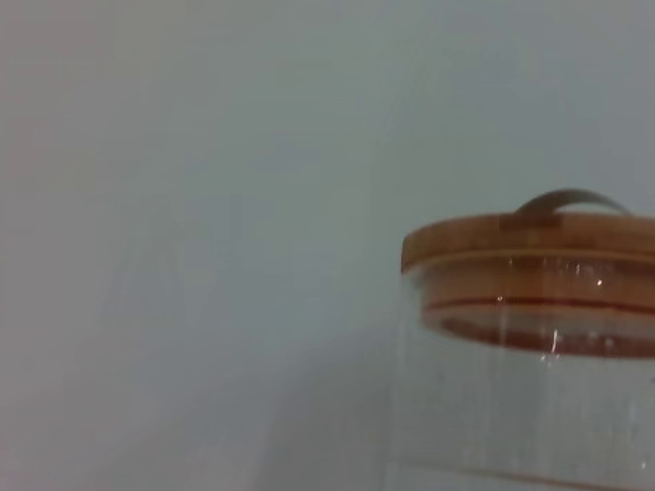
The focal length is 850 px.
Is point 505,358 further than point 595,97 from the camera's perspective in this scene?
No

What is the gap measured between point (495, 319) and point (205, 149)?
201mm

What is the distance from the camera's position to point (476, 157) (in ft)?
1.562

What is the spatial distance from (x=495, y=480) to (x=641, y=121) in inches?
10.41

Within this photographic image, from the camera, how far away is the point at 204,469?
42.3cm

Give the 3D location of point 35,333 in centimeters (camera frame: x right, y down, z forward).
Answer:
(-14.0, 4.2, 42.1)

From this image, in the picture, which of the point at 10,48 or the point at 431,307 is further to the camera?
the point at 10,48

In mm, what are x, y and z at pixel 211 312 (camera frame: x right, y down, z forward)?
(-59, 34, 437)

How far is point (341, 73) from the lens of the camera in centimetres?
47.2

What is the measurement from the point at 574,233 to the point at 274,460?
0.209m

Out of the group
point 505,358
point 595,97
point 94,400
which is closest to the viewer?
point 505,358

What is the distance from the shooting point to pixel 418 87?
18.81 inches

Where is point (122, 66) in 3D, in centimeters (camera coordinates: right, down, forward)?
(-10.7, -9.4, 45.2)

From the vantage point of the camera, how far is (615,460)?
1.074 ft

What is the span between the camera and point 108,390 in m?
0.422

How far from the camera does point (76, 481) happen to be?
41.3cm

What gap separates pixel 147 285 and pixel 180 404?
0.061m

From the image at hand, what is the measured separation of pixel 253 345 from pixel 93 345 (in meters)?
0.077

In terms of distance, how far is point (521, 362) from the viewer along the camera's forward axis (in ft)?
1.085

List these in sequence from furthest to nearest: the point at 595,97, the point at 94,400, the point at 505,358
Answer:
the point at 595,97, the point at 94,400, the point at 505,358

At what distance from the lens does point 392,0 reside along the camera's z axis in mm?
486

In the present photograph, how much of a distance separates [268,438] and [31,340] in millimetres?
124

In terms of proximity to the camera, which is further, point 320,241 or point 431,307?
point 320,241
